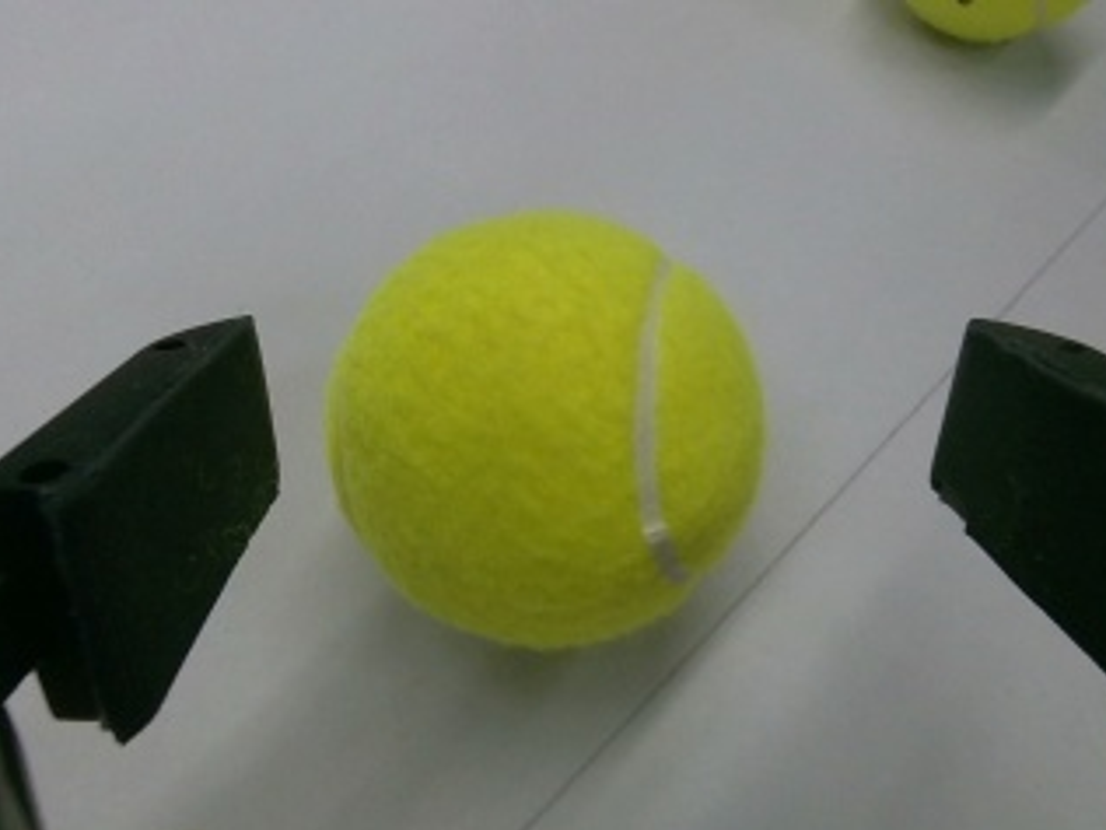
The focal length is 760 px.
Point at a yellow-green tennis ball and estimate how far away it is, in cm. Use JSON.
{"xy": [544, 429], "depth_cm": 8.9}
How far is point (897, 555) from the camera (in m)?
0.149
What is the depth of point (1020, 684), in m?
0.138
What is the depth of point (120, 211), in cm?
18.1
